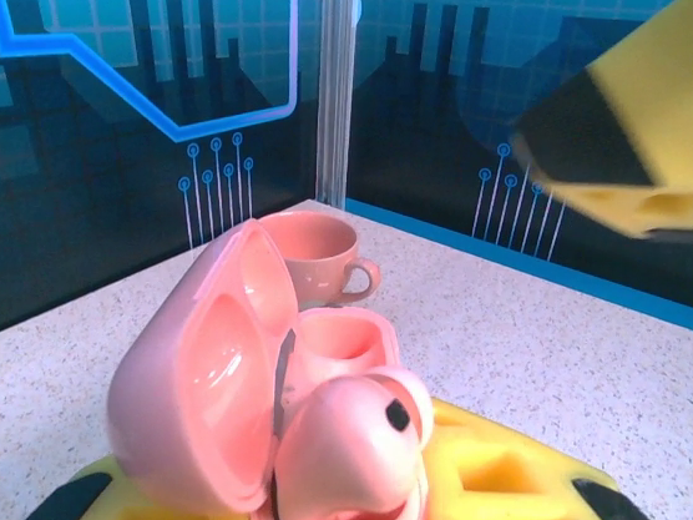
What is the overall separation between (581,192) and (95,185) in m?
0.517

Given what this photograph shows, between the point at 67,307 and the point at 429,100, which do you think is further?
the point at 429,100

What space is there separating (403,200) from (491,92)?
8.40 inches

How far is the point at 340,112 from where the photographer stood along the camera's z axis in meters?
0.754

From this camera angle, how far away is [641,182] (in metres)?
0.090

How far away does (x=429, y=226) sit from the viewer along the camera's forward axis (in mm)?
753

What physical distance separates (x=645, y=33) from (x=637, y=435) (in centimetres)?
39.3

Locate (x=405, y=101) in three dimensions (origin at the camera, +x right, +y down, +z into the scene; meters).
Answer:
(0.086, -0.232, 0.706)

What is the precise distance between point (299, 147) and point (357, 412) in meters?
0.731

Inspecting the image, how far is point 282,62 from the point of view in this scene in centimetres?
66.3

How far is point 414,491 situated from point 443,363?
0.418m

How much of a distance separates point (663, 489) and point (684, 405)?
4.20 inches

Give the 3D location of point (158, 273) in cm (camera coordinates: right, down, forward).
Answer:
(-22.3, 1.6, 57.0)

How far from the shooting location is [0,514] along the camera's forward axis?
306 millimetres

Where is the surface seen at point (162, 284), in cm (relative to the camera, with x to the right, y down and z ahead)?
(-21.1, 2.8, 55.1)

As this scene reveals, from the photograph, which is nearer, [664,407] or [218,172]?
[664,407]

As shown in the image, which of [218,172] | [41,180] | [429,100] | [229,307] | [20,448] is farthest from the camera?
[429,100]

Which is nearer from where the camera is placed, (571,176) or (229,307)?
(229,307)

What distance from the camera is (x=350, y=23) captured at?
693 mm

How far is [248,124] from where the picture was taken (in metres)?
0.651

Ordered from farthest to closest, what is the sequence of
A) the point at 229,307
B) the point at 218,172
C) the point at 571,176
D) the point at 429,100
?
the point at 429,100, the point at 218,172, the point at 571,176, the point at 229,307

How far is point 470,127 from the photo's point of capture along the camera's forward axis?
0.665 m

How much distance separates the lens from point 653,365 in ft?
1.556
